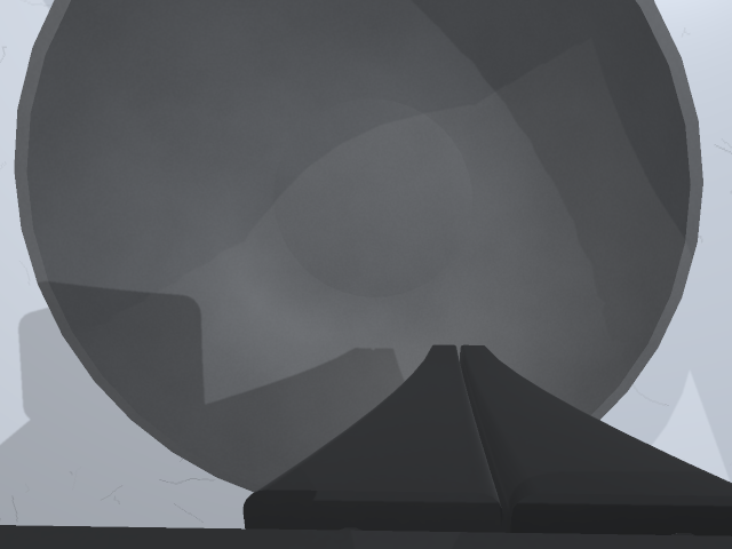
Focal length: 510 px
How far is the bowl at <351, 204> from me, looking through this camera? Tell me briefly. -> Roughly 173 mm.
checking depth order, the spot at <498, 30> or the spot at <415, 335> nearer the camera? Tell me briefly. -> The spot at <498, 30>, I think.
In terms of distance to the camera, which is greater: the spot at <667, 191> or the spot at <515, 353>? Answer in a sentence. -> It's the spot at <515, 353>.
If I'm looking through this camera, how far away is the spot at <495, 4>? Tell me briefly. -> About 134 mm from the camera.
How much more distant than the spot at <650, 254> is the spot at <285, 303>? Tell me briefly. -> 52 mm behind.
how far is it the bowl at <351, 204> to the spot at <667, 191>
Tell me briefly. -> Looks like 95 mm.
